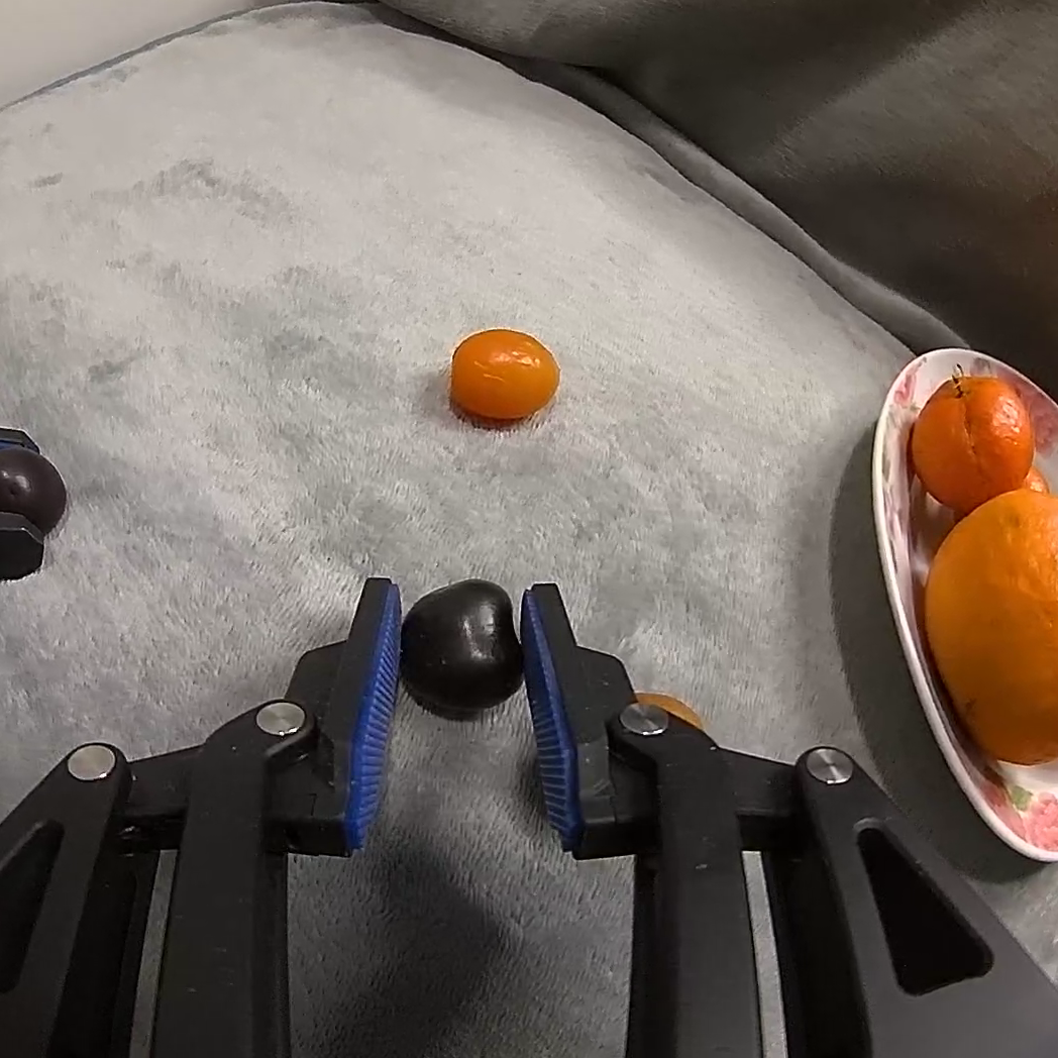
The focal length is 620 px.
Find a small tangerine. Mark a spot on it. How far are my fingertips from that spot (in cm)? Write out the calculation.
Where the fingertips would meet: pixel (458, 615), depth ~ 12.9 cm
Small tangerine: pixel (505, 375), depth ~ 15.5 cm
Ahead = object depth - fingertip depth = 15.5 - 12.9 = 2.6 cm
Right of the fingertips ~ 1.2 cm
Down from the fingertips ~ -5.4 cm
Distance = sqrt(ahead**2 + right**2 + down**2) = sqrt(2.6**2 + 1.2**2 + (-5.4)**2) = 6.1 cm
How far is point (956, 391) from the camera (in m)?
0.135
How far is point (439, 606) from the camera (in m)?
0.120
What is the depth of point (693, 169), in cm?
25.6
